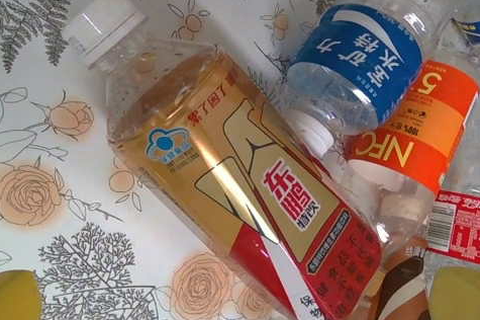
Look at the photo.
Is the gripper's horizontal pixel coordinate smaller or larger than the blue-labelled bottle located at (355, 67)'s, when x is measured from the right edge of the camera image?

Larger.

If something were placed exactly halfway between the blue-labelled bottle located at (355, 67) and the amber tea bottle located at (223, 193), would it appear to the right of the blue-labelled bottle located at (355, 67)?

No.

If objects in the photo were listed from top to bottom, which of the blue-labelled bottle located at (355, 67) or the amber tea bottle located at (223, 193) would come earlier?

The blue-labelled bottle.

